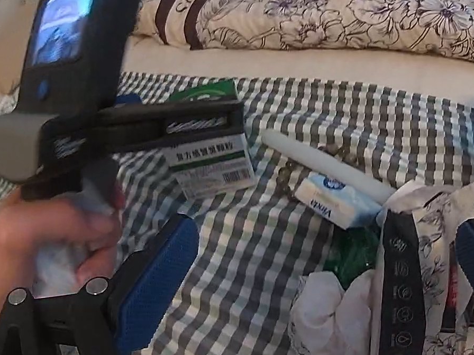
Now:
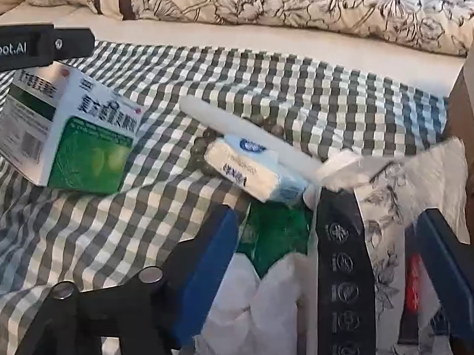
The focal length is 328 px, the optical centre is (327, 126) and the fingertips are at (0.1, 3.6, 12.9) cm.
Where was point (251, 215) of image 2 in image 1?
[334, 238]
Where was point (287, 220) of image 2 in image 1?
[363, 240]
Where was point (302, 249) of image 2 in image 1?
[373, 261]
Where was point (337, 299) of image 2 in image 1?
[397, 298]
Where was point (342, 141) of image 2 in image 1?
[408, 164]
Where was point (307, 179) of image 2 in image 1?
[378, 203]
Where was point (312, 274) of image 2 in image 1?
[378, 279]
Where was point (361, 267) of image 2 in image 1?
[414, 272]
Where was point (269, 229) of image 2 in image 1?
[348, 247]
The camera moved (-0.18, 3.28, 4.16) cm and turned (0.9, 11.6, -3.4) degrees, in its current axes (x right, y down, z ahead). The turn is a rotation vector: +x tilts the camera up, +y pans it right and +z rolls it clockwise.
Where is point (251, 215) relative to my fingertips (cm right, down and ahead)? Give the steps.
Match in image 1: (334, 238)
Lens distortion: small
With the camera's turn undone = (334, 238) rotated by (-0.9, -11.6, 3.4) degrees = (260, 244)
Disparity in y = 244 - 215 = 29 px
Pixels from centre = 244 - 126 = 118 px
Depth = (focal length * move down - pixels from centre * move ahead) / disparity = (328 * 3.28 - 118 * 4.16) / 29 = (1075.84 - 490.88) / 29 = 584.96 / 29 = 20.2 cm
Right of the camera ~ -4.9 cm
Down from the camera ~ 5.8 cm
From the fingertips = (right, down, depth) - fingertips = (-4.9, 5.8, 20.2) - (0.1, 3.6, 12.9) = (-5.0, 2.2, 7.3) cm
Between the fingers? no
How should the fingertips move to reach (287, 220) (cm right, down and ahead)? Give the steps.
Match in image 1: (363, 240)
Lens distortion: too large to triangulate
Depth ~ 19.5 cm
Right of the camera ~ -2.5 cm
Down from the camera ~ 5.8 cm
From the fingertips = (right, down, depth) - fingertips = (-2.5, 5.8, 19.5) - (0.1, 3.6, 12.9) = (-2.6, 2.2, 6.6) cm
Between the fingers? no
